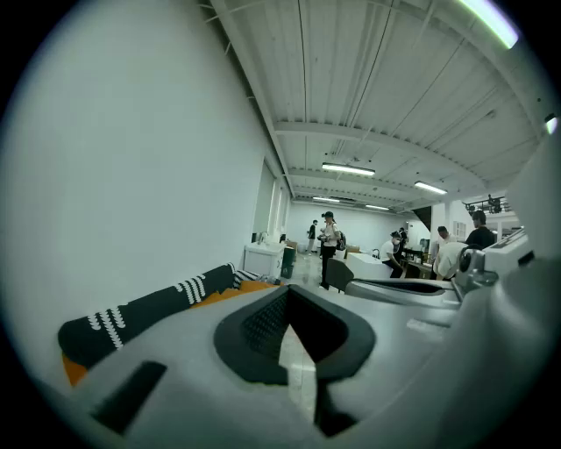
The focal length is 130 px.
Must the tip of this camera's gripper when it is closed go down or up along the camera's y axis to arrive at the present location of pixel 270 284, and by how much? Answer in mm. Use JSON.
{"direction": "down", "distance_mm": 604}

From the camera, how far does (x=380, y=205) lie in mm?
4089

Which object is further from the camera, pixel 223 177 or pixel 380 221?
pixel 380 221

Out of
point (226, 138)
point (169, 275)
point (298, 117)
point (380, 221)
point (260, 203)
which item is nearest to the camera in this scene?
point (169, 275)

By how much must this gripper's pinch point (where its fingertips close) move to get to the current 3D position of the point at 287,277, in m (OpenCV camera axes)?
(0.098, 1.166, 2.721)

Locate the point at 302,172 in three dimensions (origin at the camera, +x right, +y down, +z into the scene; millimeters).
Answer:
(552, -1435, 3564)

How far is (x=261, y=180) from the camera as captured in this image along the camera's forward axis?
8.692 ft

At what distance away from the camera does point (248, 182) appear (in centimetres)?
176.9

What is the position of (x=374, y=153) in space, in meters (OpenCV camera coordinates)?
(1.839, -1.396, 2.172)

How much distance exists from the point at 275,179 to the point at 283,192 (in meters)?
0.752

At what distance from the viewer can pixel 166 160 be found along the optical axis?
0.617m

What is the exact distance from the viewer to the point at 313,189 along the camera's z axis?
4464mm

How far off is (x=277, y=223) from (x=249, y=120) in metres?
2.835

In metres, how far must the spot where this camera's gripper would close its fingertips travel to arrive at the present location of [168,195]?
0.961

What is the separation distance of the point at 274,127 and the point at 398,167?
9.269 feet

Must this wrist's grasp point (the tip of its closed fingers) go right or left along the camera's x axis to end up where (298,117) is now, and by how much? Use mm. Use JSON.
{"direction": "right", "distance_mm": 229}

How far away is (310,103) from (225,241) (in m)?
2.084

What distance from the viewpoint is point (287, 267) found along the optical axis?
284.8cm

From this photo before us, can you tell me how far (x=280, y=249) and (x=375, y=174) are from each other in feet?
10.476

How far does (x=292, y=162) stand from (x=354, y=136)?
1837 millimetres

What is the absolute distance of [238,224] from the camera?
1.652 metres

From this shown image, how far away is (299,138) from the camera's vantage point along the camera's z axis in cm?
223.5

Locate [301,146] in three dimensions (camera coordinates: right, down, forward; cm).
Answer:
(37.0, -158.5, 251.0)

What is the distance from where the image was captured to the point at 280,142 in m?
2.447

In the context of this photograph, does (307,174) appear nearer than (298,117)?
No

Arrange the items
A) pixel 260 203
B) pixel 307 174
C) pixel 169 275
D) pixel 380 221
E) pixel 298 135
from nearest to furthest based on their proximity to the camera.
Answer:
pixel 169 275
pixel 298 135
pixel 260 203
pixel 307 174
pixel 380 221

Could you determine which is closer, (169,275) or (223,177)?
(169,275)
